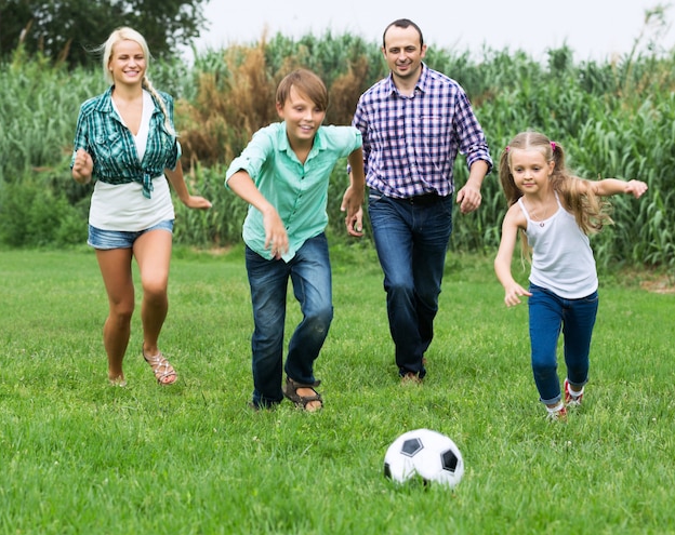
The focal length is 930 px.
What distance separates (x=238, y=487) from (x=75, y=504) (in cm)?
64

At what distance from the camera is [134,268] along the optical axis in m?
15.0

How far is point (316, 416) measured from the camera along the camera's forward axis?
5.12 metres

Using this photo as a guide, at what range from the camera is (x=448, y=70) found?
20.1 m

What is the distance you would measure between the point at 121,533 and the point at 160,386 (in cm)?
286

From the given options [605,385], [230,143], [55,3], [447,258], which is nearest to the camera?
[605,385]

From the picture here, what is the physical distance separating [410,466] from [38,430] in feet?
6.35

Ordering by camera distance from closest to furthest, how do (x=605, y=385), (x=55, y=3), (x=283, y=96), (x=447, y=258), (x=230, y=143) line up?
(x=283, y=96)
(x=605, y=385)
(x=447, y=258)
(x=230, y=143)
(x=55, y=3)

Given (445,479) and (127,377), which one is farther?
(127,377)

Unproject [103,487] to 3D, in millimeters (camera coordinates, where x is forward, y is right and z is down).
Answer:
(3861, -970, 914)

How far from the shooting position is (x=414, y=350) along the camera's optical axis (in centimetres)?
643

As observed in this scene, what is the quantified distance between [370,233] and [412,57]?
933 cm

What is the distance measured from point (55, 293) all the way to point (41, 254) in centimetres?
605

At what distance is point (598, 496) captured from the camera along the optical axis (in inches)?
147

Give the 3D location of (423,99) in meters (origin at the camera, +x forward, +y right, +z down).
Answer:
(6.52, 0.60, -1.17)

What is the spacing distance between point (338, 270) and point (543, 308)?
30.9ft

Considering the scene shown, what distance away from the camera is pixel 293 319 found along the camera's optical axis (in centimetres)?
966

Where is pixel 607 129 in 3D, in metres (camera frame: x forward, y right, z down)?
(13.82, 4.00, -2.05)

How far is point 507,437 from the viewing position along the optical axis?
188 inches

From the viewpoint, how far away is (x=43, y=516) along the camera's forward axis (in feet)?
11.5

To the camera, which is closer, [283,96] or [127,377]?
[283,96]

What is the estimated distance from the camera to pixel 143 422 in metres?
4.95
